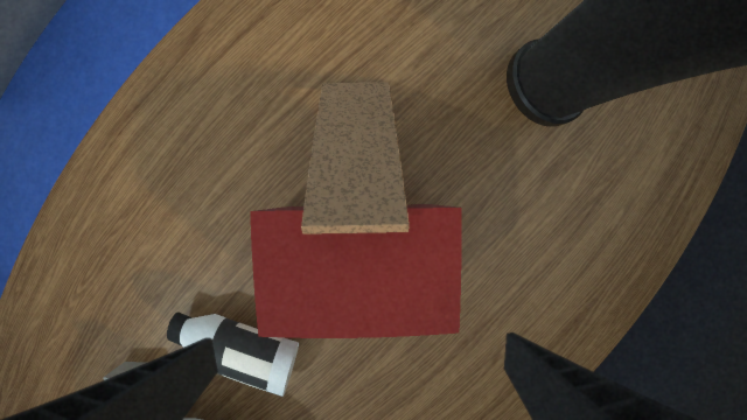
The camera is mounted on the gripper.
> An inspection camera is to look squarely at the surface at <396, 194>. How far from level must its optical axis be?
About 45 degrees.
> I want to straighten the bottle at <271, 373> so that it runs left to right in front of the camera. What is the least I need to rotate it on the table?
About 17 degrees.
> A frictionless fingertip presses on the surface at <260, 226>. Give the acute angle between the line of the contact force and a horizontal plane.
About 90 degrees.
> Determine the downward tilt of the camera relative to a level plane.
About 87 degrees.
